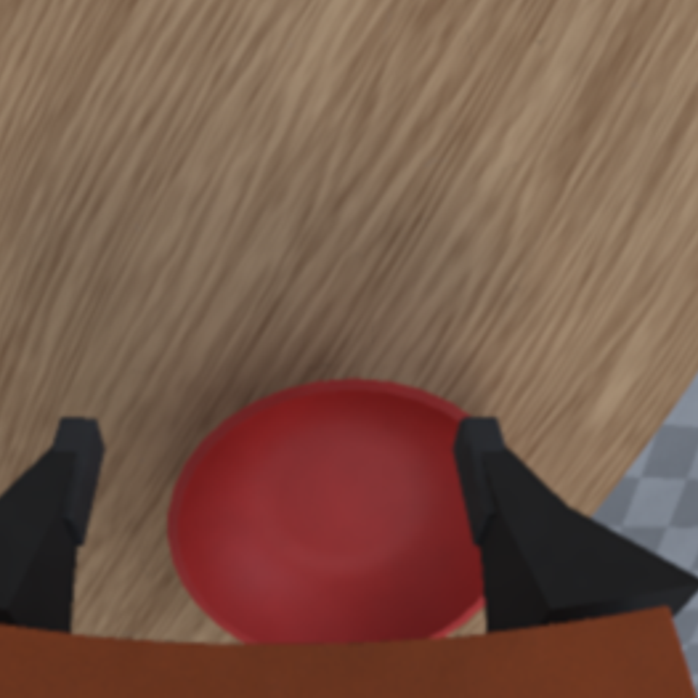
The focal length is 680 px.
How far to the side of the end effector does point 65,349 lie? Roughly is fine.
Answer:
left by 0.06m
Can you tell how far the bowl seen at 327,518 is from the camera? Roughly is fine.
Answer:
around 0.20m
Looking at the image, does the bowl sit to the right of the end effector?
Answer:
yep
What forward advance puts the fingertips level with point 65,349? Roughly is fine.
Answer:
around 0.05m
